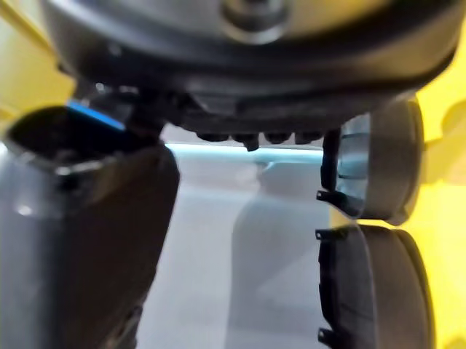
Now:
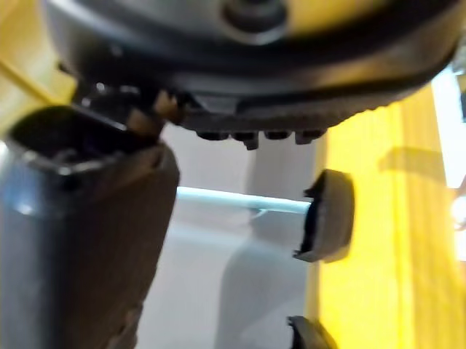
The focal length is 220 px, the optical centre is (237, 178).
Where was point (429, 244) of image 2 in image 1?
out of view
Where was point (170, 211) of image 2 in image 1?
on the gripper
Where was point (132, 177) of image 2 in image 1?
on the gripper
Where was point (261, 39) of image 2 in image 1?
moved
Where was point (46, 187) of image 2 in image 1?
on the gripper
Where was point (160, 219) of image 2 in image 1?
on the gripper
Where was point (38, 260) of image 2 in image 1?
on the gripper
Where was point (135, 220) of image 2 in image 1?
on the gripper
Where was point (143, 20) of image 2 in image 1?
on the gripper
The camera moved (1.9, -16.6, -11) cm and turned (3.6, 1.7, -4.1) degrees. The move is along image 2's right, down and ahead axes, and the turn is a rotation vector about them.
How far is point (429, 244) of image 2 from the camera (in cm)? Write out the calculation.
Match in image 1: out of view, so can't triangulate
Depth ≈ 14.2 cm
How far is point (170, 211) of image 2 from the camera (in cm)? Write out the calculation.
Match in image 1: it moves with the camera, so can't triangulate
Depth ≈ 5.6 cm
